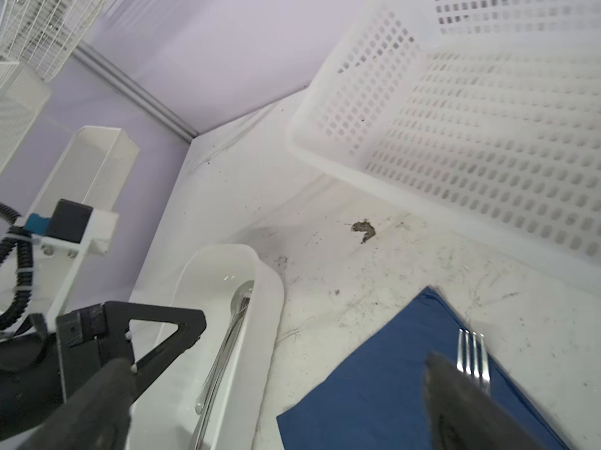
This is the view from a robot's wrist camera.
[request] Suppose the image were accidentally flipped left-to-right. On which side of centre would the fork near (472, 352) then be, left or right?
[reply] left
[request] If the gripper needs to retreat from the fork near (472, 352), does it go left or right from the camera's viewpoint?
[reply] left
